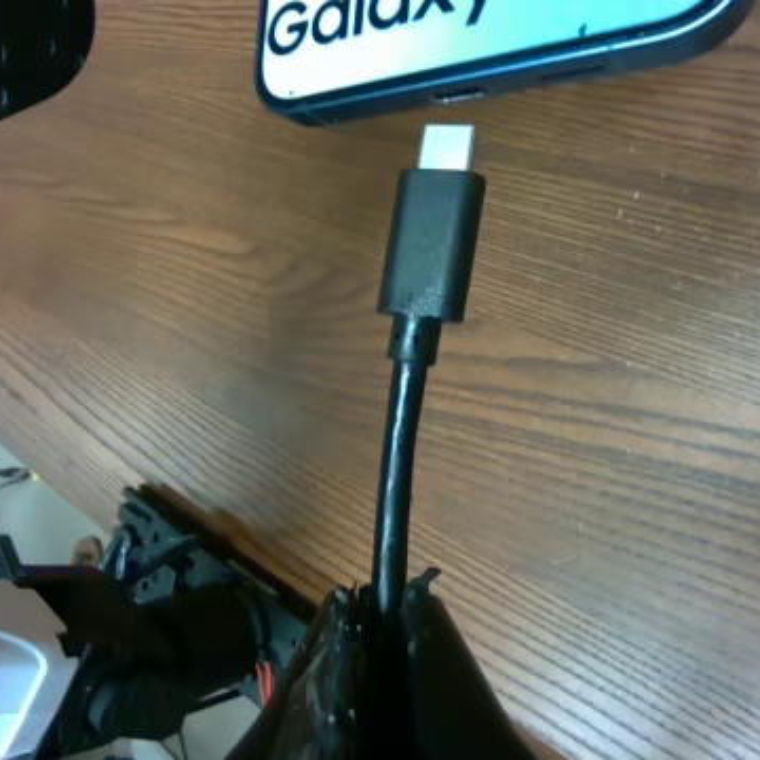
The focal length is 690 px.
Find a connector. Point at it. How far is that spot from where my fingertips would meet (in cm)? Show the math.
Where the fingertips would meet: at (399, 628), depth ≈ 9.5 cm
Connector: at (435, 212), depth ≈ 9.5 cm
Ahead = object depth − fingertip depth = 9.5 − 9.5 = 0.0 cm
Right of the fingertips ≈ 0.5 cm
Down from the fingertips ≈ -5.8 cm
Straight-line distance = √(ahead² + right² + down²) = √(0.0² + 0.5² + (-5.8)²) = 5.8 cm
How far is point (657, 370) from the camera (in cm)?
32.0
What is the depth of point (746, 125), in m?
0.30
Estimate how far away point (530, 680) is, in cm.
35.3
